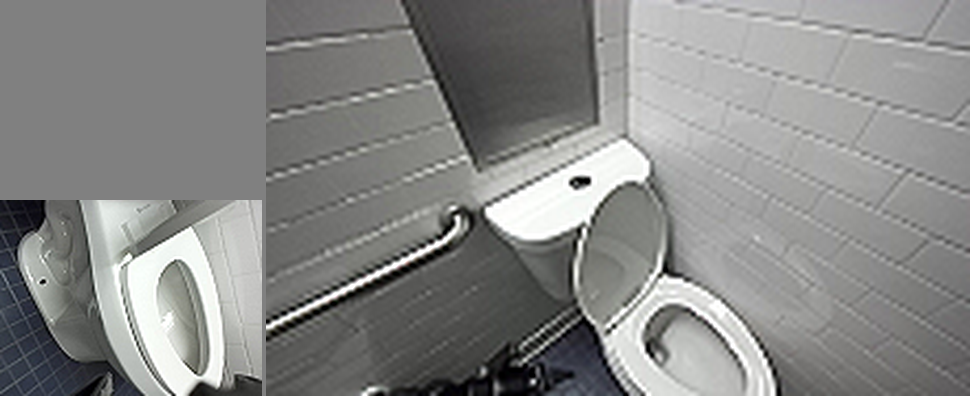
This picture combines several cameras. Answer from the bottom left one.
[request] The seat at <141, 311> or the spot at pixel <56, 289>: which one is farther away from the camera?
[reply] I think the spot at pixel <56, 289>.
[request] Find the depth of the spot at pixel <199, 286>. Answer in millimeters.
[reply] Somewhere near 448 mm.
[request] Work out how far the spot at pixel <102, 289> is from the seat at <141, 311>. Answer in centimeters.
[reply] Around 7.6 cm, point to point.
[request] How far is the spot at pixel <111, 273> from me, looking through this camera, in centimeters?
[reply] Depth: 32.1 cm.
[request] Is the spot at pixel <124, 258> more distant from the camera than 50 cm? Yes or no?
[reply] no
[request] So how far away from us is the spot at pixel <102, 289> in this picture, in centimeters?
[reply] 32.7 cm from the camera.
